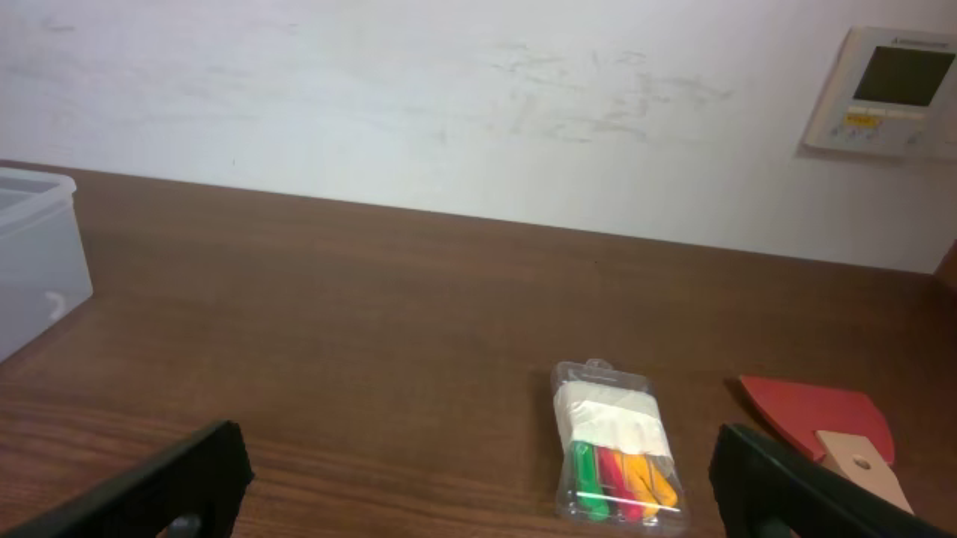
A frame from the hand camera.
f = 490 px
Q: After a 5 inches push forward along its pointing axis, is the end effector still shy of the container at pixel x=45, y=275? Return a boolean.
A: True
Q: Is the container at pixel x=45, y=275 right of the gripper or left of it?
A: left
